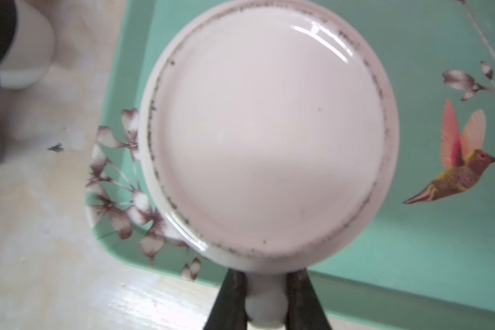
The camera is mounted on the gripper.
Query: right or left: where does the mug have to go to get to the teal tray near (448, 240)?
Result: Right.
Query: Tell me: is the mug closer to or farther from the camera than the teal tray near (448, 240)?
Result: Closer.
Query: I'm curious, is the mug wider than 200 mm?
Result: No.
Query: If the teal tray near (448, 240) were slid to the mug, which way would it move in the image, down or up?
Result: Up.
